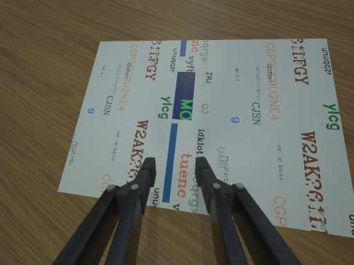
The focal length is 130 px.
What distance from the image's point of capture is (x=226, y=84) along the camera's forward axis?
158mm

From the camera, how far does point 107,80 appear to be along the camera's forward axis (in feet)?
0.587

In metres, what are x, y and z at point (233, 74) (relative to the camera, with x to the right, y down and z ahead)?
(0.069, -0.070, 0.160)

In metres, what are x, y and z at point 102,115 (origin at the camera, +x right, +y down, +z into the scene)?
(-0.095, -0.021, 0.167)

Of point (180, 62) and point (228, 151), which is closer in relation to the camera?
point (228, 151)

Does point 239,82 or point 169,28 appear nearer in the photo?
point 239,82

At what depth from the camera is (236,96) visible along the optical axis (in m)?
0.153

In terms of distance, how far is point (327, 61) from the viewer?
15.1cm

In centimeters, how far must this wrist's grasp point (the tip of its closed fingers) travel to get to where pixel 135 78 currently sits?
12.7

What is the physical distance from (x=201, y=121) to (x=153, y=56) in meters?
0.113

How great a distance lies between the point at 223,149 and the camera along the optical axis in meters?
0.141

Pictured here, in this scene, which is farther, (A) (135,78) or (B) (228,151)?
(A) (135,78)

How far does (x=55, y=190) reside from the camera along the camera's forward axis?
0.151 metres

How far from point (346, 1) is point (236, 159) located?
9.81 inches

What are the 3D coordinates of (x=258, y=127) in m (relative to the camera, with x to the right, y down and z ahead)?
(0.088, -0.006, 0.143)

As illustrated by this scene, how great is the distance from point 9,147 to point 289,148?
33.5cm

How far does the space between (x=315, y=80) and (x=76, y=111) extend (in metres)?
0.289

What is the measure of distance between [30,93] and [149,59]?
0.178 m

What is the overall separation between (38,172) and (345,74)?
372mm

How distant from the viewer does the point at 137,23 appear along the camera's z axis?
19.7 centimetres

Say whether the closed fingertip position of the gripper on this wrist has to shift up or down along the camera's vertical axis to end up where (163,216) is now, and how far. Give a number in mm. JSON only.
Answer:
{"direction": "down", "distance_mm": 53}

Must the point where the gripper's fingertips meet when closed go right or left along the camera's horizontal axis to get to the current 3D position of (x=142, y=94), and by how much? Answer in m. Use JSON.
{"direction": "left", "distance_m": 0.042}

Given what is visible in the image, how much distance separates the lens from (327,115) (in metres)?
0.138

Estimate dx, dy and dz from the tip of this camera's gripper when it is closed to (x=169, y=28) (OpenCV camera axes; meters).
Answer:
(-0.009, -0.180, 0.064)

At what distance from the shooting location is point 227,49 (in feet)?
0.556
